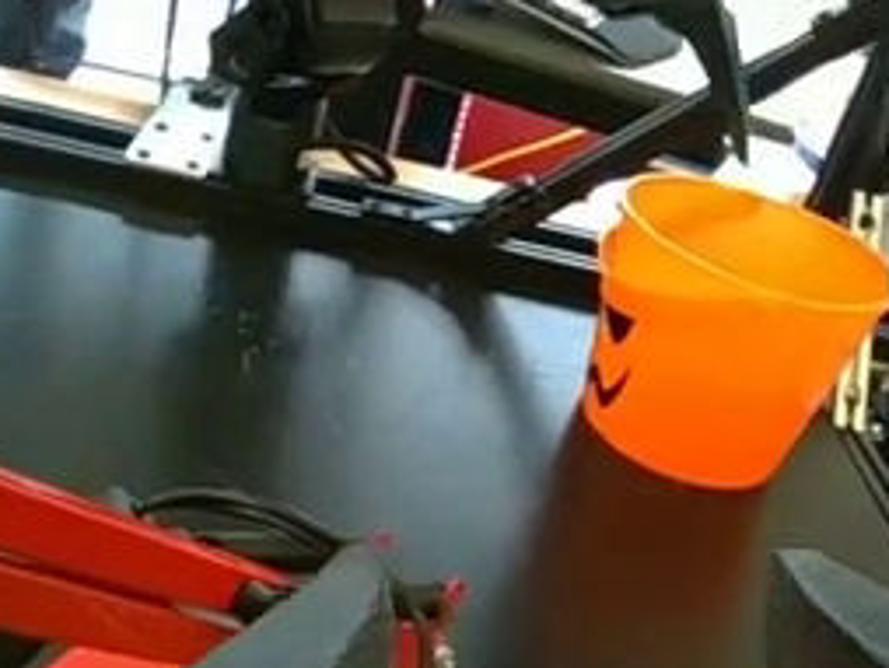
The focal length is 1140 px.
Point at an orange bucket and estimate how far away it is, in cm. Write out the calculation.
Pixel: (684, 382)
Edge pixels: (604, 277), (832, 391)
Apparent span = √((832 - 604)² + (391 - 277)²) = 255 px
True span ≈ 12.4 cm
Distance from the camera = focal length · true span / apparent span = 1140 · 12.4 / 255 = 55.4 cm
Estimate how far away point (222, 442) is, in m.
0.50
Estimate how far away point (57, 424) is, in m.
0.48
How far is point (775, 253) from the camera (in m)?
0.61
